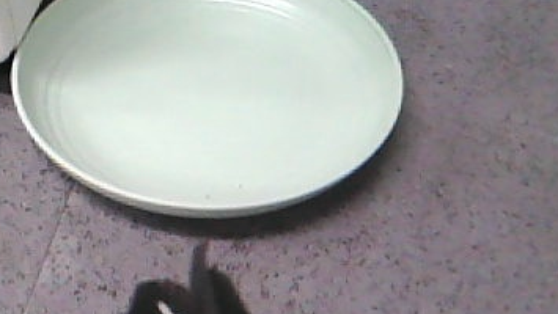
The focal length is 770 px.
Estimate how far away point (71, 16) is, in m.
0.429
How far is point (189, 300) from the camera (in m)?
0.105
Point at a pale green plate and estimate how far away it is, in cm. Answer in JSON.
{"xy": [208, 91], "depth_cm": 41.3}
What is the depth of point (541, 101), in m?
0.412
